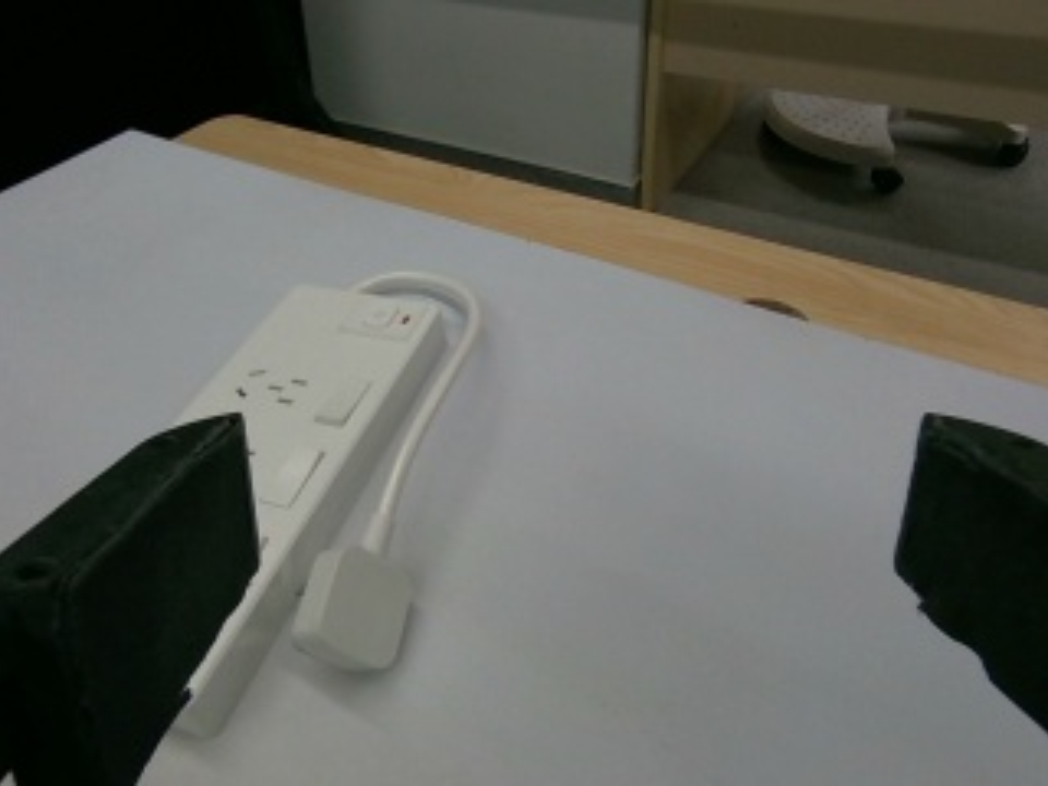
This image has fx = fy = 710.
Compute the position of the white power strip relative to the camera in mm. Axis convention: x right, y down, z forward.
(-85, -8, 328)
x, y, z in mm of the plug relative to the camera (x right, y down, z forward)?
(-52, 72, 238)
